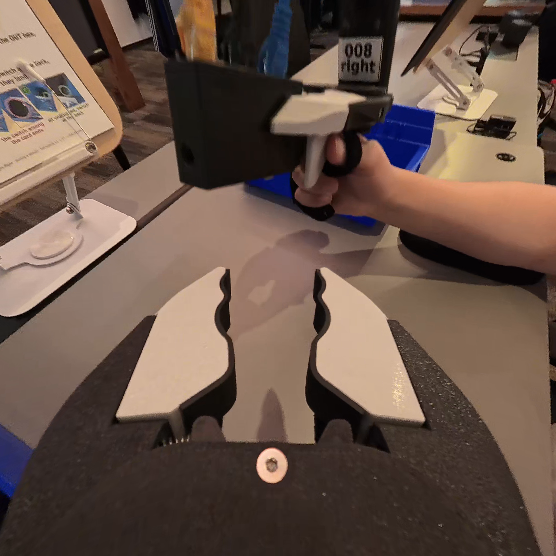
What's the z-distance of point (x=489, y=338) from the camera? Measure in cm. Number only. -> 29.6
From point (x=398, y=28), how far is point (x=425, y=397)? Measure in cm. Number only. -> 183.5
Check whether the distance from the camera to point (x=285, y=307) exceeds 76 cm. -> No.
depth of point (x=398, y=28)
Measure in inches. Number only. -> 51.2
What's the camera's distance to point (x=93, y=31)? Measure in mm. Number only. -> 730
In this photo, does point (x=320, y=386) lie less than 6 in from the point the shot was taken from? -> Yes.
